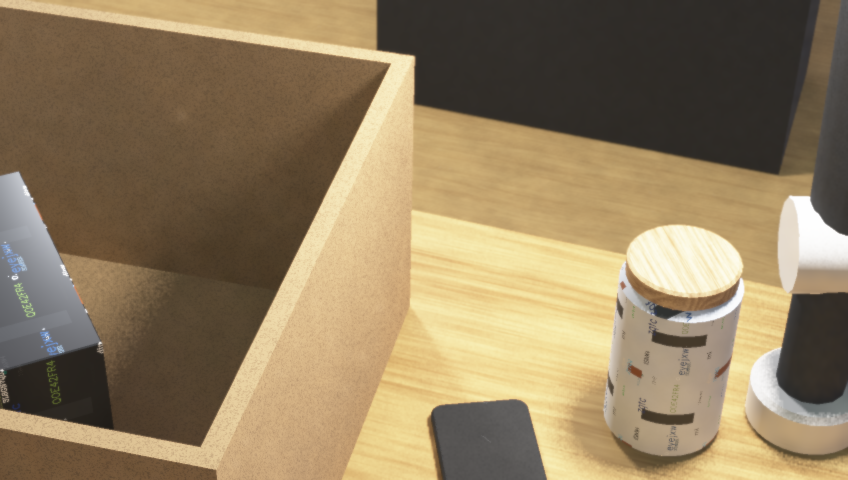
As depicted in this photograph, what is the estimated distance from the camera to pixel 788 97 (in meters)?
2.514

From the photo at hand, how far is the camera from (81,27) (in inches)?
45.29

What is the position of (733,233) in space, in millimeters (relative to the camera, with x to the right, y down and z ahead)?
(467, -10, 2483)

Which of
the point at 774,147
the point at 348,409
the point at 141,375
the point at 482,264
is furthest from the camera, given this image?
the point at 774,147

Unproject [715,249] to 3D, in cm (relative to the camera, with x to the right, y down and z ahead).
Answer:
(19.0, 0.6, 107.3)

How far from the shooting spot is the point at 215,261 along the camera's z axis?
1252 millimetres

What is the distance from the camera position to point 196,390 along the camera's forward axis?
1166 mm

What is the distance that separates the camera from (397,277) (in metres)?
1.181

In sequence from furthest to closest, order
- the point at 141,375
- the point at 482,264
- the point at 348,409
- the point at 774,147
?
the point at 774,147, the point at 482,264, the point at 141,375, the point at 348,409

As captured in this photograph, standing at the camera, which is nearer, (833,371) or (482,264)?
(833,371)

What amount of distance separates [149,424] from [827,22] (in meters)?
2.132

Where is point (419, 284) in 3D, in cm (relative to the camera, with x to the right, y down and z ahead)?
(-0.3, 3.4, 126.8)

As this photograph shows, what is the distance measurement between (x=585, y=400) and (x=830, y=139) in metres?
0.271

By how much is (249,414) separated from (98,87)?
411mm

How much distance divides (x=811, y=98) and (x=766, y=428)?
174.6 cm

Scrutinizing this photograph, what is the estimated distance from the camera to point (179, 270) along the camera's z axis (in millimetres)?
1267

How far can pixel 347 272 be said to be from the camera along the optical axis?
3.345 ft

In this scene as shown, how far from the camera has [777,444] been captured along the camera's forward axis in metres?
1.130

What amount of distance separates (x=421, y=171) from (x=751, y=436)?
149.1 cm

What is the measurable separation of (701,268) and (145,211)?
0.430m

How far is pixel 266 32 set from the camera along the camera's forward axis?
9.593ft

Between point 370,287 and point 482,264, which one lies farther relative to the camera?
point 482,264

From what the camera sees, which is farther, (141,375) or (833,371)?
(141,375)
